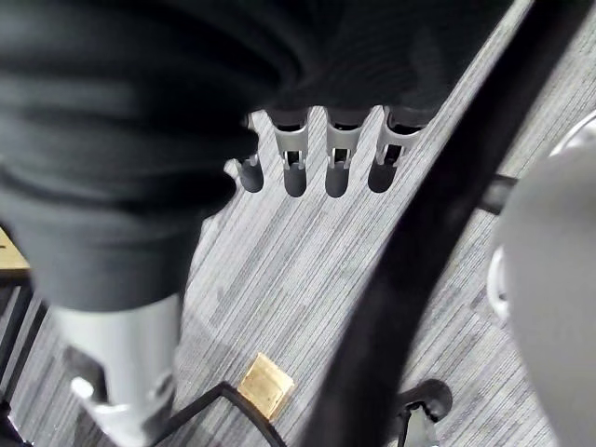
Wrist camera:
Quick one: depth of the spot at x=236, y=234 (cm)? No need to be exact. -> 71
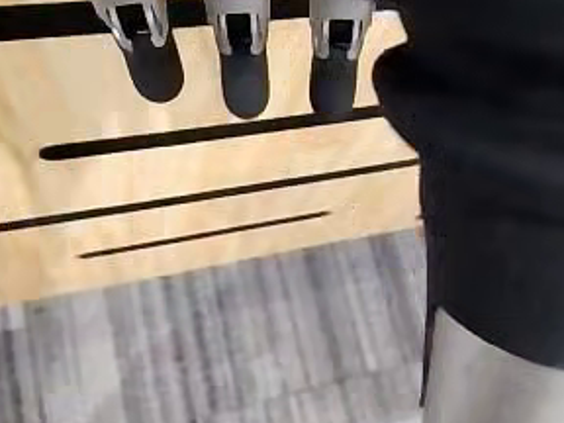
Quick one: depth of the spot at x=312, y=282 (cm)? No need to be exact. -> 70
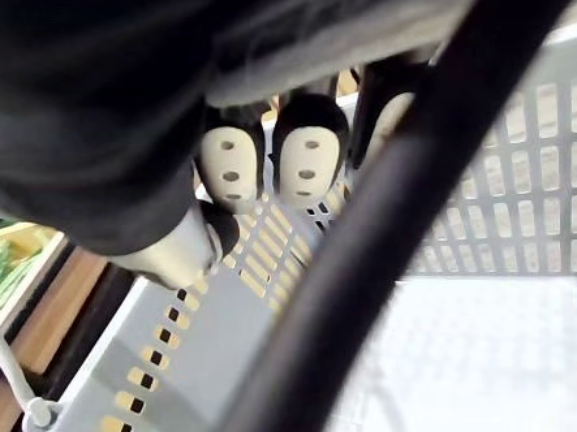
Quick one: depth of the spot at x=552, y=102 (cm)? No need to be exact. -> 23
